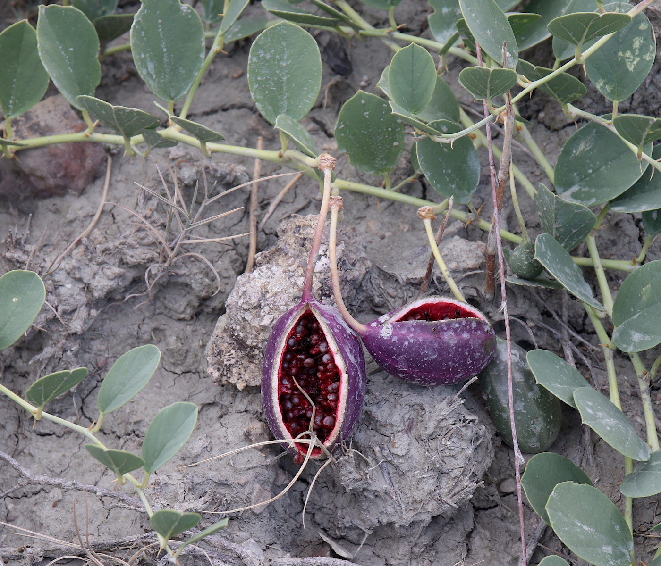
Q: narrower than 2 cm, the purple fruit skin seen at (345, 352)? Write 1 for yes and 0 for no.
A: 0
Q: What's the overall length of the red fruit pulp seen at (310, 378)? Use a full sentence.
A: The estimated length of the red fruit pulp seen at (310, 378) is 4.5 cm.
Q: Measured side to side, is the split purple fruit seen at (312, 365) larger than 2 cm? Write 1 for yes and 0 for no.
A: 1
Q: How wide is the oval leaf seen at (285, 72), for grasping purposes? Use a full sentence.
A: For the oval leaf seen at (285, 72), the width is 2.5 cm.
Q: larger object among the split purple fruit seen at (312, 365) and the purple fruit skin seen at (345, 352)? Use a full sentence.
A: Between the split purple fruit seen at (312, 365) and the purple fruit skin seen at (345, 352), the one that would be longer end to end is the split purple fruit.
